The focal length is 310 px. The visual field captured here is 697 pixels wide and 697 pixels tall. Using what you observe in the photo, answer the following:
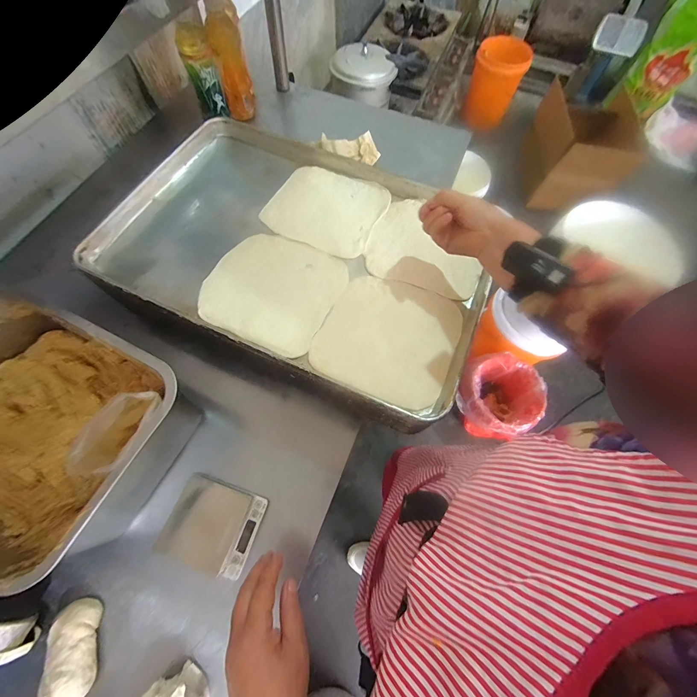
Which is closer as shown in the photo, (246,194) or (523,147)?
(246,194)

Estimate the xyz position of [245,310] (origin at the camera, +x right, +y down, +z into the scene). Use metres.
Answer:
(-0.155, -0.057, 0.470)

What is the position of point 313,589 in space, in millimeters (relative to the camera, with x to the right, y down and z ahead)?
(-116, 795, 1030)

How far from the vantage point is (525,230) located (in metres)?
0.389

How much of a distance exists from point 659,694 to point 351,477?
3.737 ft

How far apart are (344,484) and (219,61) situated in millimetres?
1291

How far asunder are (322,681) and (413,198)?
4.326ft

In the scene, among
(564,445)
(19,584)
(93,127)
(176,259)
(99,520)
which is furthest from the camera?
(93,127)

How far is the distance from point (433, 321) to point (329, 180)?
1.113ft

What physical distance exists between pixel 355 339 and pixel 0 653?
54.7cm

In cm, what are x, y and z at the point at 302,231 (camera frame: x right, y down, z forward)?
(-7.9, -20.0, 53.6)

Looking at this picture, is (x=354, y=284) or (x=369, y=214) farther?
(x=369, y=214)

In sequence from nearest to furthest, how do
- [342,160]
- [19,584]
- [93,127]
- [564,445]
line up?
1. [564,445]
2. [19,584]
3. [342,160]
4. [93,127]

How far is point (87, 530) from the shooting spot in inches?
16.50

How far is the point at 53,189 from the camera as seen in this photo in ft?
2.269

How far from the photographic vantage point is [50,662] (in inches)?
14.63

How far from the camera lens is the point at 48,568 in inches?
12.32

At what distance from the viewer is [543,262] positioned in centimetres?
32.6

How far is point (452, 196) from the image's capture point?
40.5 cm

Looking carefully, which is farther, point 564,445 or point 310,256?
point 310,256

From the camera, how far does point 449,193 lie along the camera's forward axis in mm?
405

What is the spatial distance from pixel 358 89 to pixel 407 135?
0.705 m

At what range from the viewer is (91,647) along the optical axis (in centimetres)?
38.8
